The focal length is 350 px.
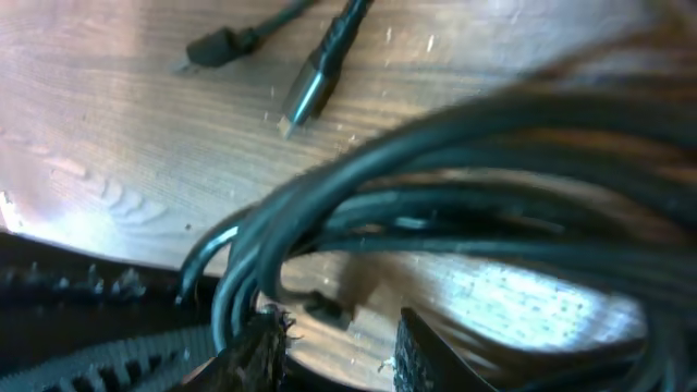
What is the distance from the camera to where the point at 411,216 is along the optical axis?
91 millimetres

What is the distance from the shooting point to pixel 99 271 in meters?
0.08

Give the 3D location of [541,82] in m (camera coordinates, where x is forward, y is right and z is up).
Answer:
(0.081, 0.045, 0.026)

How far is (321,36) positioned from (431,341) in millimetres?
94

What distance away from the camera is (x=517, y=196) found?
8.5 cm

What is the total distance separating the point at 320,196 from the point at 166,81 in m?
0.14

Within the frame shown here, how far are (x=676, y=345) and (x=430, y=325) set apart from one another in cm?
6.5

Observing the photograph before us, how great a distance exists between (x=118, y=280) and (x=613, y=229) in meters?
0.11

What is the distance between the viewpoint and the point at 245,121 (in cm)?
15.0

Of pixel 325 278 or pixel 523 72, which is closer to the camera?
pixel 523 72

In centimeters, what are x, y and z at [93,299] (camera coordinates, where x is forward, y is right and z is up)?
(7.6, -5.4, -2.3)

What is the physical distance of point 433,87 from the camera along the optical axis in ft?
0.32

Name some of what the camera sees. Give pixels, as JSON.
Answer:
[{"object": "cables", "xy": [437, 186]}]

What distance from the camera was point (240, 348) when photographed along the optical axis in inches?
2.70

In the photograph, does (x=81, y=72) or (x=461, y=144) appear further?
(x=81, y=72)

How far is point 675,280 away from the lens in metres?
0.07

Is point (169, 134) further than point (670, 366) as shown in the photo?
Yes

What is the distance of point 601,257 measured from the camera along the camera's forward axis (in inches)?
3.19
